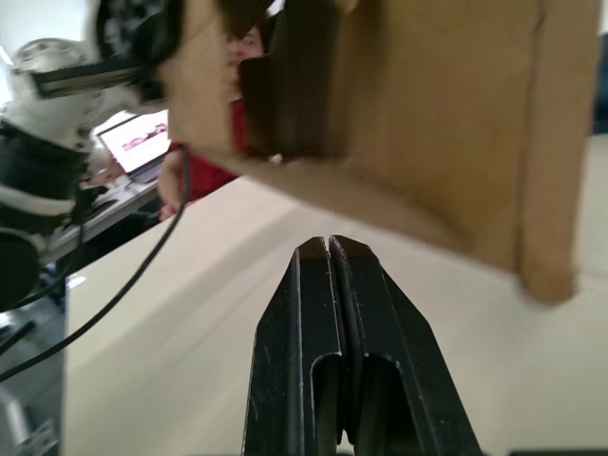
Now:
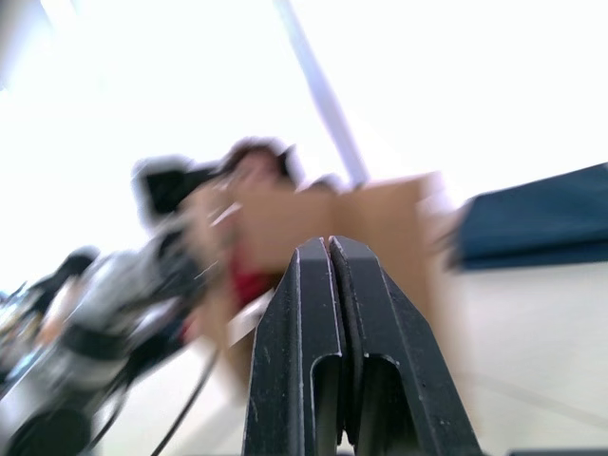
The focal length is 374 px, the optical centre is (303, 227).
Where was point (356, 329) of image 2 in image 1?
on the gripper
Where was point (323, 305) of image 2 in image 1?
on the gripper
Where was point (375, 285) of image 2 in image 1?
on the gripper
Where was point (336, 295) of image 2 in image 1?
on the gripper
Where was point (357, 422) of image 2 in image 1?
on the gripper
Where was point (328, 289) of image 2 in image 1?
on the gripper
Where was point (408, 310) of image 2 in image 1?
on the gripper
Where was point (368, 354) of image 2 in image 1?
on the gripper
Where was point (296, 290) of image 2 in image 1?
on the gripper
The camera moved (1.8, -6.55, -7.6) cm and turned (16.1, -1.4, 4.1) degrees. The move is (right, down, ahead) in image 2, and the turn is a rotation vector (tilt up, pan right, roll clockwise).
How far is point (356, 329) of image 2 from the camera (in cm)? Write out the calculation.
Same point in image 1: it moves with the camera, so can't triangulate
Estimated depth ≈ 6.2 cm
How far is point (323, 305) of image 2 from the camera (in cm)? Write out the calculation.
Same point in image 1: it moves with the camera, so can't triangulate
Estimated depth ≈ 6.6 cm
